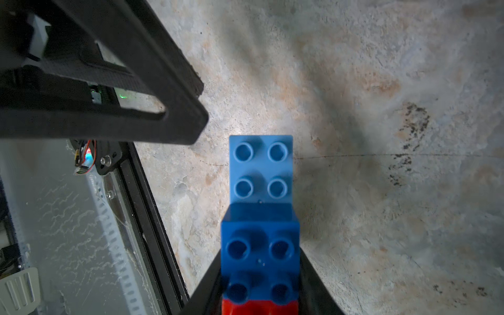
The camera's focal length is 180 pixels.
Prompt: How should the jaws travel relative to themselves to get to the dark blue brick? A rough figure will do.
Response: Right by 0 cm; up by 2 cm; back by 1 cm.

